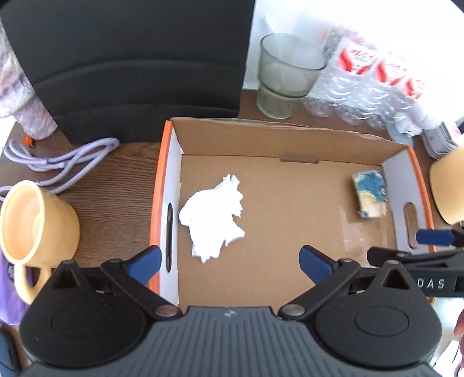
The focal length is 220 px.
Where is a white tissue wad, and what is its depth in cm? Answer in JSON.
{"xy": [206, 214], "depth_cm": 22.0}
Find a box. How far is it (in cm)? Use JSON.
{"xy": [293, 173], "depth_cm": 27.6}
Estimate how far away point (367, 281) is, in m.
0.076
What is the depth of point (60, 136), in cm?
27.1
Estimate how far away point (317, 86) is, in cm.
26.4
